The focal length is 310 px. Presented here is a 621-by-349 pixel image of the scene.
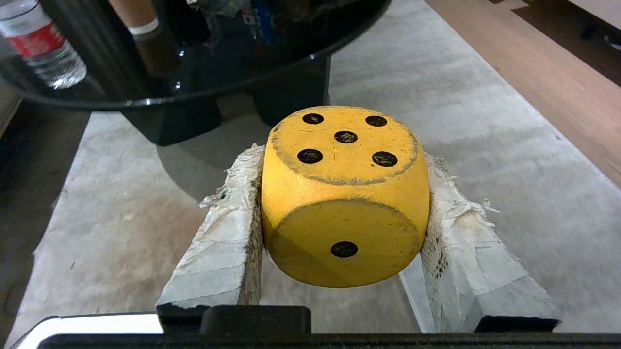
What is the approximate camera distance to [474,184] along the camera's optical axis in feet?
2.749

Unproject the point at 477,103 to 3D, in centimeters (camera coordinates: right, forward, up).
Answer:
(54.9, 103.2, 24.2)

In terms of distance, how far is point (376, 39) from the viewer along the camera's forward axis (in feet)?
4.276

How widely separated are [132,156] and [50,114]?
50.1 cm

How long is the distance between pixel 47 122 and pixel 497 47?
5.832ft

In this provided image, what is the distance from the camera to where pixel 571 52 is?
115.5 cm

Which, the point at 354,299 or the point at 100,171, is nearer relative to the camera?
the point at 354,299

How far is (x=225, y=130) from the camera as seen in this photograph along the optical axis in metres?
1.061

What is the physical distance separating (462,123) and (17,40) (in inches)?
41.20

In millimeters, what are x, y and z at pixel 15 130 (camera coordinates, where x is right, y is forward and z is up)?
(-1130, 1182, 175)

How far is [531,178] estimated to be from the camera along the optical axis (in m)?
0.836

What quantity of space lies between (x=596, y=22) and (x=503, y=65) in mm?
431

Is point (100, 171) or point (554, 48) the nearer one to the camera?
point (100, 171)

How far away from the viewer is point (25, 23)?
0.449m

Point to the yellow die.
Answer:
[344, 194]

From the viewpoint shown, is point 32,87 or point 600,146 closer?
point 32,87

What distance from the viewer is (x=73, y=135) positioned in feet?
3.707

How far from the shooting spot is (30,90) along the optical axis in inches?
20.85
